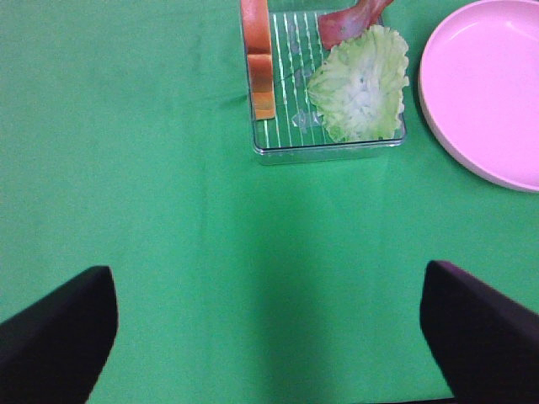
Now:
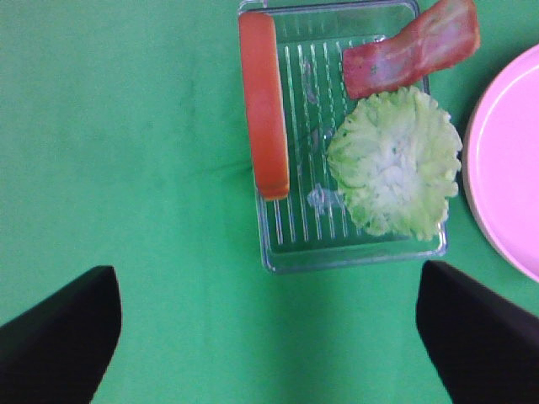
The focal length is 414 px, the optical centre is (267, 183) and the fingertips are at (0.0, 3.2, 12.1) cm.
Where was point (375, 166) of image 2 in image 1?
[347, 95]
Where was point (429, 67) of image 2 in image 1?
[381, 6]
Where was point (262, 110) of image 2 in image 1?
out of view
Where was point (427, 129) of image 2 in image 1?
[383, 50]
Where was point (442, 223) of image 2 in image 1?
[400, 113]
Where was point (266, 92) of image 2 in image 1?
out of view
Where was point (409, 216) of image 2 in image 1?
[377, 127]
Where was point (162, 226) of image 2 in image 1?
[170, 140]
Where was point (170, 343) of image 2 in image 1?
[171, 231]
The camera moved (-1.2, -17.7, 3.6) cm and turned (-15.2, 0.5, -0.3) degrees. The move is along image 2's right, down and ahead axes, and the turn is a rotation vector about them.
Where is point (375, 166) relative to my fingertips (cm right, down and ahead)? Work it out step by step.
Same point in image 1: (347, 95)
Lens distortion: small
Corrected for the turn = (347, 95) rotated by (15.2, -0.5, 0.3) degrees = (352, -29)
Parallax in y = -29 - 166 = -195 px
Pixels from centre = -29 - 183 = -212 px
Depth = (focal length * move down - pixels from centre * move ahead) / parallax = (414 * (-17.7) - (-212) * 3.6) / (-195) = (-7327.8 - (-763.2)) / (-195) = -6564.6 / (-195) = 33.7 cm
Right of the camera = (x - centre x) * depth / focal length = (375 - 267) * 33.7 / 414 = 8.8 cm
Down from the camera = (y - centre y) * depth / focal length = (166 - 183) * 33.7 / 414 = -1.4 cm
Offset = (right, down, depth) - fingertips = (8.8, -1.4, 33.7) - (0.0, 3.2, 12.1) = (8.8, -4.6, 21.6) cm
Between the fingers? no
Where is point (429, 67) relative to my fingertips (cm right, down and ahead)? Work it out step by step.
Same point in image 1: (381, 6)
Lens distortion: small
Corrected for the turn = (381, 6) rotated by (15.2, -0.5, 0.3) degrees = (398, -143)
Parallax in y = -143 - 67 = -210 px
Pixels from centre = -143 - 183 = -326 px
Depth = (focal length * move down - pixels from centre * move ahead) / parallax = (414 * (-17.7) - (-326) * 3.6) / (-210) = (-7327.8 - (-1173.6)) / (-210) = -6154.2 / (-210) = 29.3 cm
Right of the camera ≈ 11.3 cm
Down from the camera ≈ -8.1 cm
Offset = (right, down, depth) - fingertips = (11.3, -8.1, 29.3) - (0.0, 3.2, 12.1) = (11.3, -11.3, 17.2) cm
Between the fingers? no
